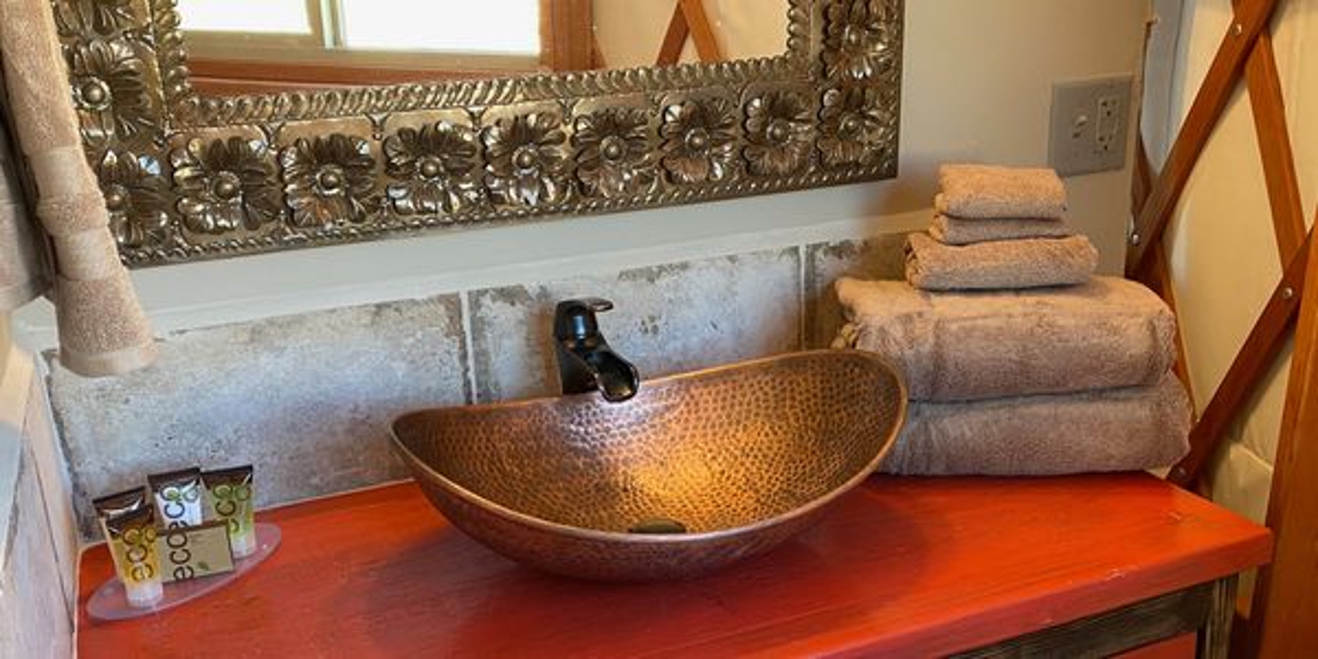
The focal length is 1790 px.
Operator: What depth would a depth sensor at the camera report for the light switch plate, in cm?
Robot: 191 cm
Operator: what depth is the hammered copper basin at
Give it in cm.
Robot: 170 cm
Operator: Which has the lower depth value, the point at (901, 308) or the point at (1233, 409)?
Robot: The point at (901, 308)
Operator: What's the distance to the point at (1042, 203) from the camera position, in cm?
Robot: 173 cm
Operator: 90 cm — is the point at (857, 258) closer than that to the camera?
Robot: No
